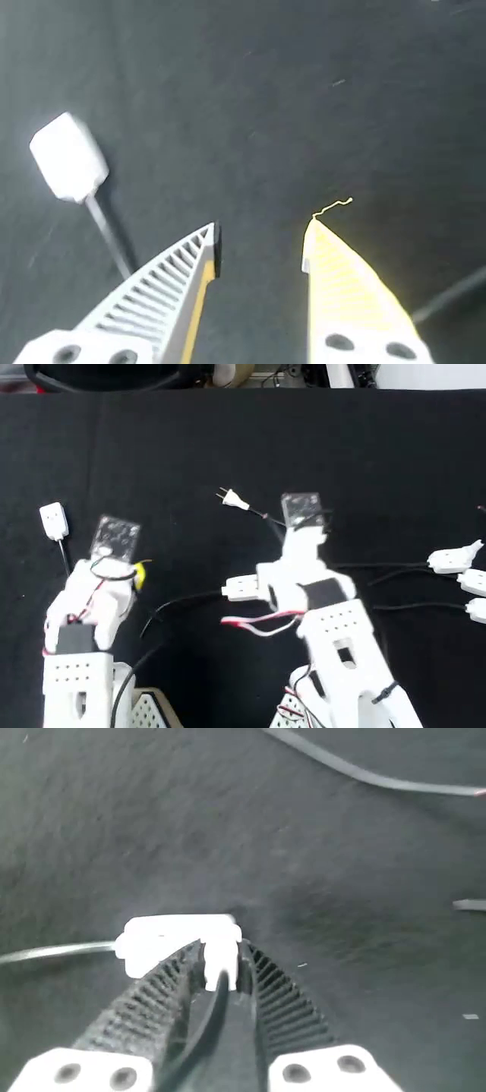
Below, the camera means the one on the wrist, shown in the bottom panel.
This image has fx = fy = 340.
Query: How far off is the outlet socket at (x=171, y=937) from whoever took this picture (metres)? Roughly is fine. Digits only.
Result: 0.14
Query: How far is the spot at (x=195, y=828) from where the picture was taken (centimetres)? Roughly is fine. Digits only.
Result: 17
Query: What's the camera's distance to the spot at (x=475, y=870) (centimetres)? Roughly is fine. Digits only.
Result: 15
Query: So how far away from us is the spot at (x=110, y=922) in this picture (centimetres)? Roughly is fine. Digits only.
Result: 18
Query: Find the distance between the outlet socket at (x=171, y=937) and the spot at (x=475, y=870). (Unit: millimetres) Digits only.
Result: 136
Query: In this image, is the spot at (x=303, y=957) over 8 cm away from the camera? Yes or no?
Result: Yes
